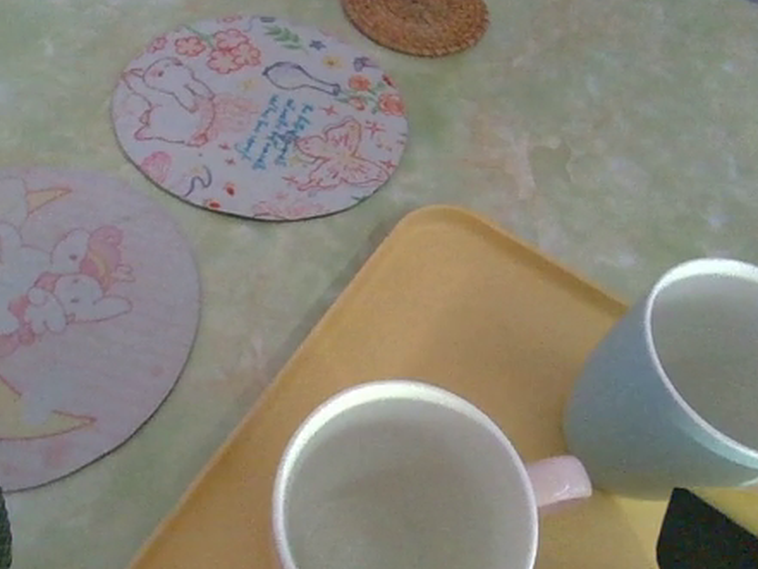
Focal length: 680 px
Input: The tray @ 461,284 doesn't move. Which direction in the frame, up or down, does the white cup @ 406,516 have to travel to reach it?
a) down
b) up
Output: b
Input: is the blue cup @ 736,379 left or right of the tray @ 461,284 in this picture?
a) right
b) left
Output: a
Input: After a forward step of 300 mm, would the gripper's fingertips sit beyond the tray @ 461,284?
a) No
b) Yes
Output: b
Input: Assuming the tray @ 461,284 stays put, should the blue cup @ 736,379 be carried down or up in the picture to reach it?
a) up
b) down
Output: a
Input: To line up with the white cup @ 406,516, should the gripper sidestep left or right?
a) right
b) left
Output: a
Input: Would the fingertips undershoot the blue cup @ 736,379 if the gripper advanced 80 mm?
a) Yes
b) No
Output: a
